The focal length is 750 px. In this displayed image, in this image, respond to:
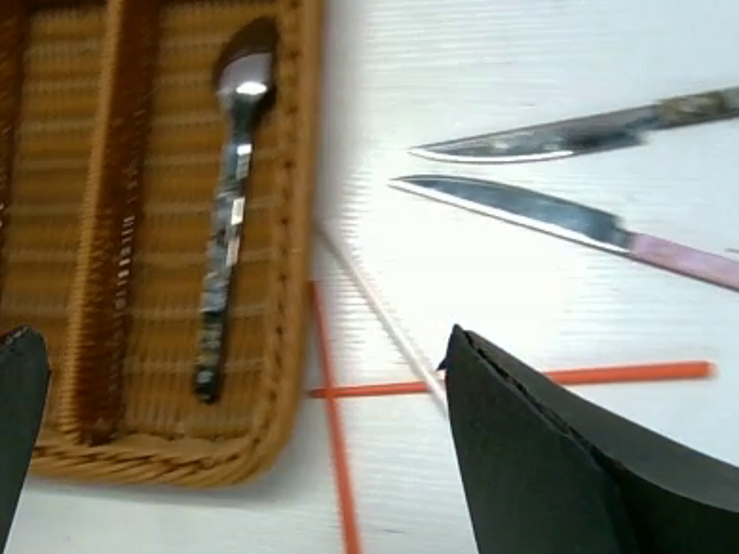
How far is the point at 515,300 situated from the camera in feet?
1.238

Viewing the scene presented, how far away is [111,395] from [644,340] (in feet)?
0.856

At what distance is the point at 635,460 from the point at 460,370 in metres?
0.056

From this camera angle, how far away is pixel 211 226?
1.278 ft

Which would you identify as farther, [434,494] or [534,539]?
[434,494]

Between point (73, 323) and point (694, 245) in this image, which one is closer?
point (73, 323)

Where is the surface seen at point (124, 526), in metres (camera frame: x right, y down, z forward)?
(-0.127, 0.130, 0.376)

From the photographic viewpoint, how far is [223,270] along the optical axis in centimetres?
37.2

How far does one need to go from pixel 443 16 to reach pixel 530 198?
0.112 m

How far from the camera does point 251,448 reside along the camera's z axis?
1.038 feet

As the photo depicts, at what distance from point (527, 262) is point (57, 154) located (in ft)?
0.867

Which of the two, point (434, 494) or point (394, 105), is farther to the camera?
point (394, 105)

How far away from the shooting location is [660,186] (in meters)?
0.380

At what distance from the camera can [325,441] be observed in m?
0.374

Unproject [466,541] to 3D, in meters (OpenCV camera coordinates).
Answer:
(0.045, 0.125, 0.360)

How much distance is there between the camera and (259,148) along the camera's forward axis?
15.42 inches

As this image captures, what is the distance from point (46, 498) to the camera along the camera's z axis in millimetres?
382

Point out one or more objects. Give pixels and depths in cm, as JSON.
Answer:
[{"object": "tray", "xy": [308, 29], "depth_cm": 35.0}]
